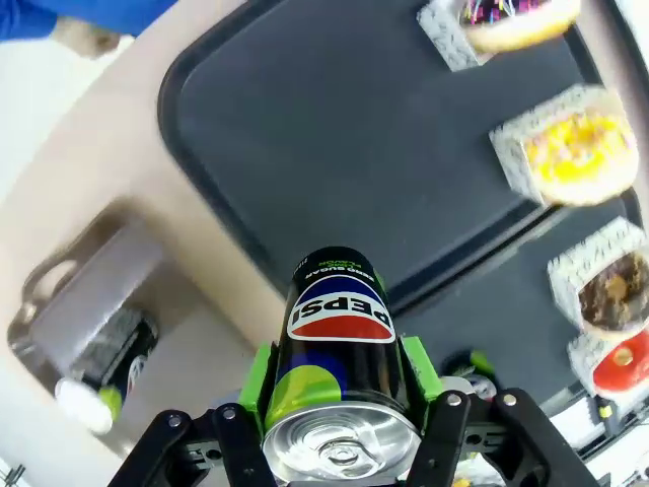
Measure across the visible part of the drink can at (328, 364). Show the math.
Actual span ≈ 4.6 cm
Edges: (277, 364), (412, 364)
Apparent span = 412 − 277 = 135 px
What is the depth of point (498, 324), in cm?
33.9
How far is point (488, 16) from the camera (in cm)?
16.8
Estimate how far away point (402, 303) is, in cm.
32.2
